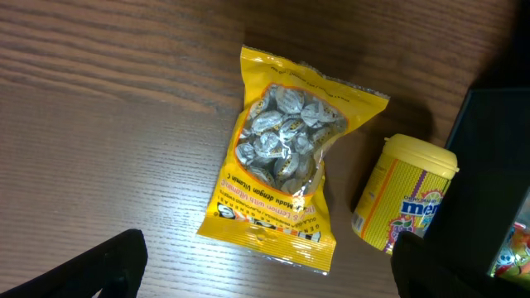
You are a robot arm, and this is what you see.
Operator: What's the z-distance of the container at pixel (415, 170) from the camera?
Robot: 20.2 centimeters
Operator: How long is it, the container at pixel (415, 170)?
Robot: 9.1 centimeters
